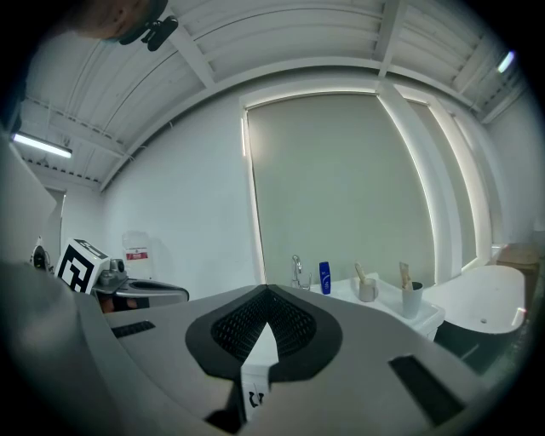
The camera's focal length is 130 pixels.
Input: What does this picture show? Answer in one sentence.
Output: A fisheye view over a grey gripper shows a bathroom-like area with a sink counter, a white bathtub and large covered windows in a white-walled room.
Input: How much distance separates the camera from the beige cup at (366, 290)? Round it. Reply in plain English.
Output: The beige cup at (366, 290) lies at roughly 0.46 m from the camera.
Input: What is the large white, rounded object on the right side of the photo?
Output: It is a bathtub.
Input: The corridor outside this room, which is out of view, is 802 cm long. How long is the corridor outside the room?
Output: 802 cm long
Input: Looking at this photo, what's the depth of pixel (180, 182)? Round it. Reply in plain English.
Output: From the lens, pixel (180, 182) is about 0.98 m away.
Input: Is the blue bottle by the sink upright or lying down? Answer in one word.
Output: Upright
